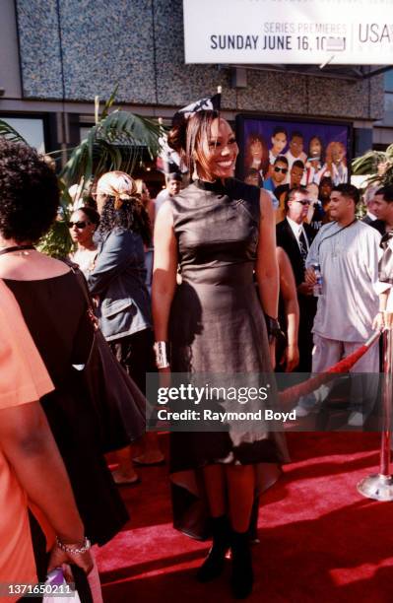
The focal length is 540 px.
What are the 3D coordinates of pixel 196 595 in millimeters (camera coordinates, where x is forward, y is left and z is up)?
(2287, 0, -1252)

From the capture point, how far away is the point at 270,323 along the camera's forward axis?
8.09 feet

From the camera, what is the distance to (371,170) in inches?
337

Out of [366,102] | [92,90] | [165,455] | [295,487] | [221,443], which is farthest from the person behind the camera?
[366,102]

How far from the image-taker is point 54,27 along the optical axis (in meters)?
6.95

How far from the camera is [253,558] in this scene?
2.53 meters

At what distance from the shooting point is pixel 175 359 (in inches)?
90.4

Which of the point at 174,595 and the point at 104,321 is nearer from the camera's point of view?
the point at 174,595

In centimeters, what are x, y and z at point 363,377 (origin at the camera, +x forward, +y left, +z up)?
(429, -134, -61)

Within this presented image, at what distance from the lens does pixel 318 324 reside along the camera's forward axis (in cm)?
439

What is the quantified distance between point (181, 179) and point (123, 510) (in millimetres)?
3255

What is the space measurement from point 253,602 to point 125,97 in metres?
6.81

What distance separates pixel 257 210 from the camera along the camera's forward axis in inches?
87.6

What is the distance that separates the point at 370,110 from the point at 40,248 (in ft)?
22.6

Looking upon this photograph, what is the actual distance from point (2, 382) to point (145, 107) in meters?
7.38

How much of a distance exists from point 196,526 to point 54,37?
6601 mm

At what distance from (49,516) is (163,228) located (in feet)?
4.46

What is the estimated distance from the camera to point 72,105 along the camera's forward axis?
7320mm

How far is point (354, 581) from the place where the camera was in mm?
2336

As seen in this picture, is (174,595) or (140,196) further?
(140,196)

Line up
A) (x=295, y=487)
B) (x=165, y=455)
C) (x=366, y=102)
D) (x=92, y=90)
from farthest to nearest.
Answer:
(x=366, y=102) > (x=92, y=90) > (x=165, y=455) > (x=295, y=487)

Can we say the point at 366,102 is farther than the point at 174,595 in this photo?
Yes

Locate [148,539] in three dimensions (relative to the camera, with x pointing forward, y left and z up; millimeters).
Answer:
(2729, 245, -1209)
